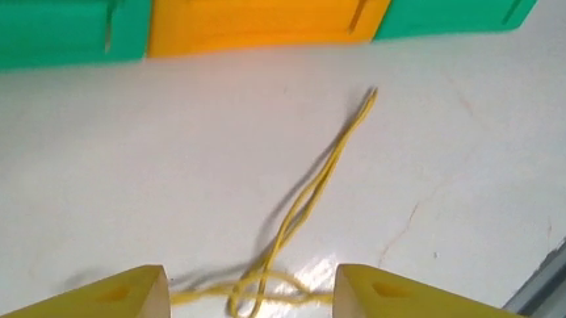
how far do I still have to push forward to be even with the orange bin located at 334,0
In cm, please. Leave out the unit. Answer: 17
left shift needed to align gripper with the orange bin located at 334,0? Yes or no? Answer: No.
